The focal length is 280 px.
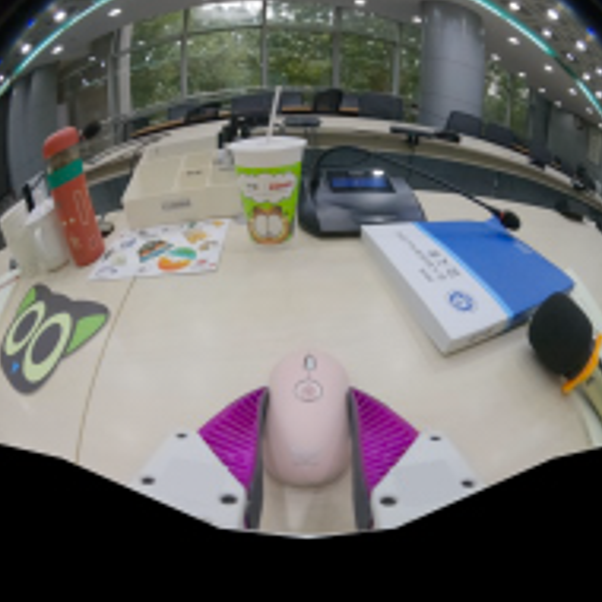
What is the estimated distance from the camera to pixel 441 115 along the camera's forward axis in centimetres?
269.9

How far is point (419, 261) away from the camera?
29.4 centimetres

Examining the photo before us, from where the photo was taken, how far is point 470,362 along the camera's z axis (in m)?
0.220

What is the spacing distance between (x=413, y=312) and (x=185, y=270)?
266 millimetres

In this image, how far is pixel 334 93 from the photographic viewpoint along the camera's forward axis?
2045mm

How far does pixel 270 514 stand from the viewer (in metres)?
0.135

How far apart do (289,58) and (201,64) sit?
4.967 ft

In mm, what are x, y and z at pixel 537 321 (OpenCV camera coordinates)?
(228, 24, 193)

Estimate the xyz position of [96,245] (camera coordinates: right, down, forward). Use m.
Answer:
(-0.321, -0.082, 0.339)

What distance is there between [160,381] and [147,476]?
0.512 ft

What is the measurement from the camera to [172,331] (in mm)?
250

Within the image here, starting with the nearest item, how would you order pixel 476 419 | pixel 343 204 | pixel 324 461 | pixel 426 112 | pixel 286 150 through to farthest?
pixel 324 461 < pixel 476 419 < pixel 286 150 < pixel 343 204 < pixel 426 112

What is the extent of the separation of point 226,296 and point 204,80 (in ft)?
16.163

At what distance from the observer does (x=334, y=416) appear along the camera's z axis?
144 millimetres

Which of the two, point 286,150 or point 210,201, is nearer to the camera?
point 286,150

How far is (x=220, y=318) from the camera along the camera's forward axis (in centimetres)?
26.4

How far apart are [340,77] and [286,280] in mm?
5193

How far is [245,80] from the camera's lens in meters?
3.435

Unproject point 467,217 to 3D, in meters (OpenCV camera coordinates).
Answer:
(0.335, -0.166, 0.468)

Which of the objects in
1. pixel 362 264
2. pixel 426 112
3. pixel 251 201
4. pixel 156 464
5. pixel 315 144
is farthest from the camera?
pixel 426 112

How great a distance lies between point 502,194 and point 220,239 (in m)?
2.803

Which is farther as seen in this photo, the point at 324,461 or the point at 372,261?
the point at 372,261

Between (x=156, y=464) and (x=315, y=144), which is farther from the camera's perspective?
(x=315, y=144)
